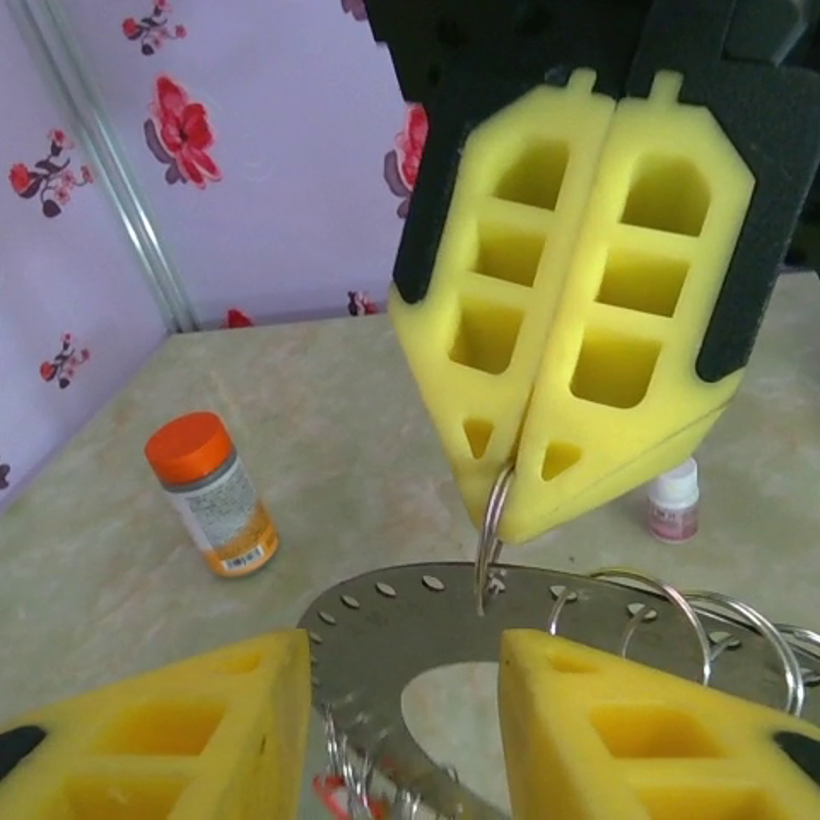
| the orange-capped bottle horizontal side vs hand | left |
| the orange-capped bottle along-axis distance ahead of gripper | 0.271 meters |
